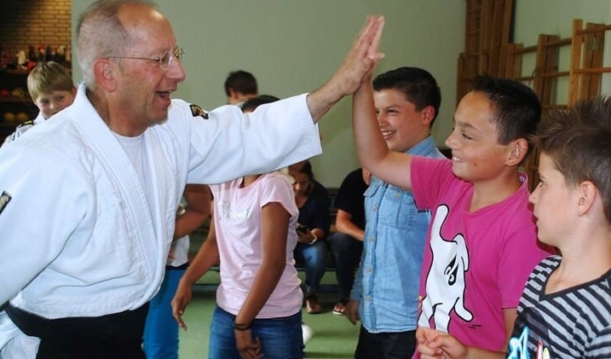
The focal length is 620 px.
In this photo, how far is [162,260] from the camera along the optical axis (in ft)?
4.98

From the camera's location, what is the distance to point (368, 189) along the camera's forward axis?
88.5 inches

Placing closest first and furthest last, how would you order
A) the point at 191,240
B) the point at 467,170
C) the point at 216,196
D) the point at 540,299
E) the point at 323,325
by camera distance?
the point at 540,299, the point at 467,170, the point at 216,196, the point at 323,325, the point at 191,240

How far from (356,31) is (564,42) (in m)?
3.33

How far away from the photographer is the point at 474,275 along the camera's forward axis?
5.02ft

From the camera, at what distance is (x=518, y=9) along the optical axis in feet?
23.1

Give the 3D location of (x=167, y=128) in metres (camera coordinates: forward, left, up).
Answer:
(1.66, 0.36, 0.13)

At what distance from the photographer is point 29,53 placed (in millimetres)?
10229

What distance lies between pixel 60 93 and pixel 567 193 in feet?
8.14

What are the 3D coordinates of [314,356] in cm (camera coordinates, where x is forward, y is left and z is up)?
(414, -6, -118)

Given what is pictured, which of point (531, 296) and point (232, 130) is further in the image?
point (232, 130)

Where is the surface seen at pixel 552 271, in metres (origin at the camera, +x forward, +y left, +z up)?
(1.29, -0.53, -0.20)

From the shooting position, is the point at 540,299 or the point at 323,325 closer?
the point at 540,299

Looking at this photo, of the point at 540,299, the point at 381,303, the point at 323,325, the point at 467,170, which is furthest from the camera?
the point at 323,325

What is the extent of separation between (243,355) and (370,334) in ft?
1.53

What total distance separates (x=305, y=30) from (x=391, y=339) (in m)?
6.88

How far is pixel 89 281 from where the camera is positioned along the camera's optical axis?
137cm

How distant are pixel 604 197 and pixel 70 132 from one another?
1123 mm

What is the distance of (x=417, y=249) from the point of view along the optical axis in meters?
2.07

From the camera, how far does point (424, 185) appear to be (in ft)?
6.08

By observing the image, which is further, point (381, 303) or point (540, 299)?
point (381, 303)

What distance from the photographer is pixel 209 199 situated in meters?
2.79

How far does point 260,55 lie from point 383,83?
642 cm
